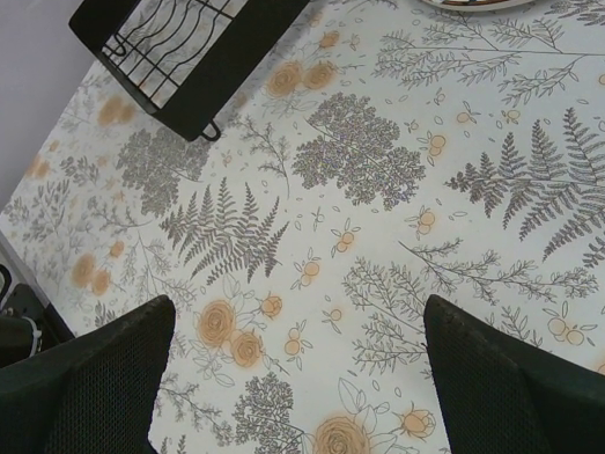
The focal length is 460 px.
Distance from camera: which is greater, the surface at (412, 147) or the surface at (556, 221)? The surface at (412, 147)
how far away is the surface at (474, 94) from the camera in this shot
Measure in millimeters. 331 mm
What's the depth to the surface at (473, 283)? Measure in millimeters. 284 mm
